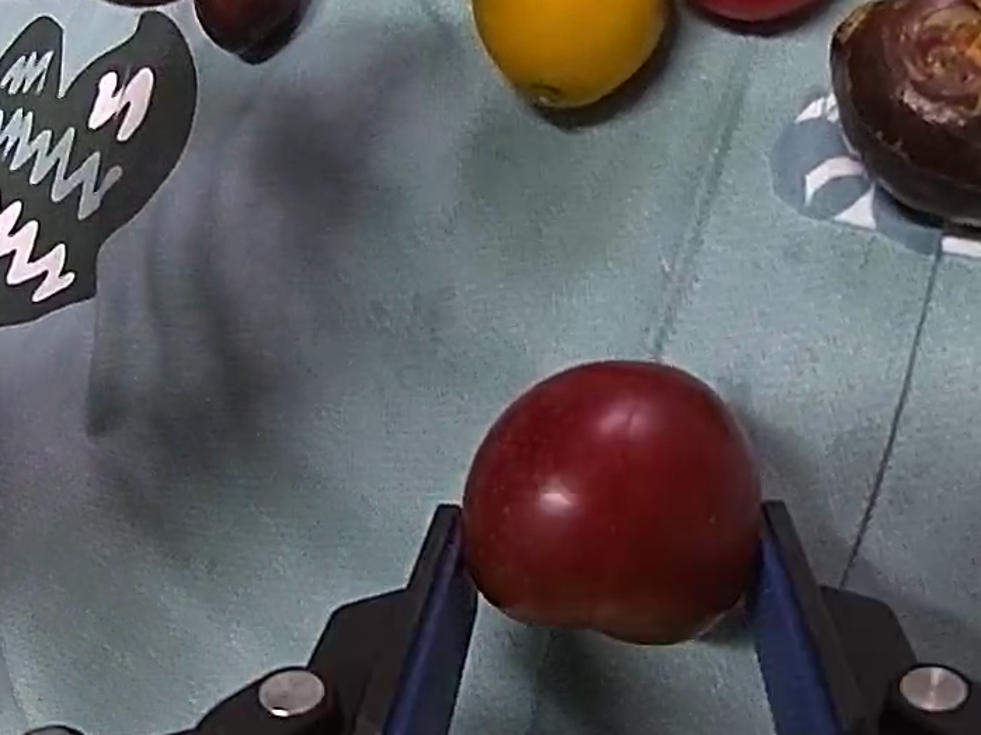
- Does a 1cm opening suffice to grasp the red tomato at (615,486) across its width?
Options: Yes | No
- No
